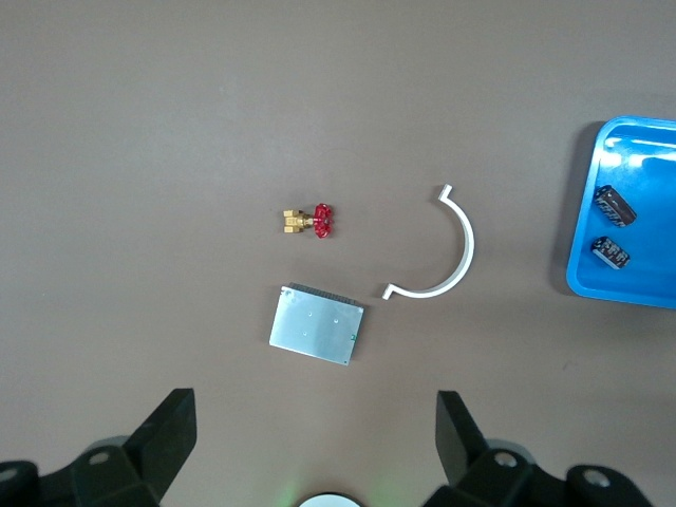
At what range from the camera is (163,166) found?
0.65 meters

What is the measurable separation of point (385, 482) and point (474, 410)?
8.01 inches

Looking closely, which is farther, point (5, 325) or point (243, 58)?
point (5, 325)

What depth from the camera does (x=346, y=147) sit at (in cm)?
62.4

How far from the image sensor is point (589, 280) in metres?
0.63

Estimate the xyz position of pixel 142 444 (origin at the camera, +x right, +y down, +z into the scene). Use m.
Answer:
(-0.056, 0.053, 0.115)

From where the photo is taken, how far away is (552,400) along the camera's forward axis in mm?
671

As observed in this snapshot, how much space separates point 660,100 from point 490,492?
0.71 metres

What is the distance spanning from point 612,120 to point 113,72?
0.74 m

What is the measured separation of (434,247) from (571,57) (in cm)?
33.6

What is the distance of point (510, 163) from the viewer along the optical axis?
0.61m

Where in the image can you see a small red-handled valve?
(308, 221)

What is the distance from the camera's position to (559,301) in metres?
0.64

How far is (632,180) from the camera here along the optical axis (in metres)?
0.61

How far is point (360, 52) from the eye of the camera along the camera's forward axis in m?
0.60

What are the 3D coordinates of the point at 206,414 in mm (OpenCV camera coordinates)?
(-235, 273, 711)

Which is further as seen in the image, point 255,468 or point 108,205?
point 255,468

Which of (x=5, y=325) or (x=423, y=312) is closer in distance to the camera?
(x=423, y=312)

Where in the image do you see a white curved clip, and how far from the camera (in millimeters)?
(470,247), 617 millimeters

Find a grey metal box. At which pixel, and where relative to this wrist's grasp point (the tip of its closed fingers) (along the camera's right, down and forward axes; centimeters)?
[315,324], offset (-3.0, 4.2, 47.4)
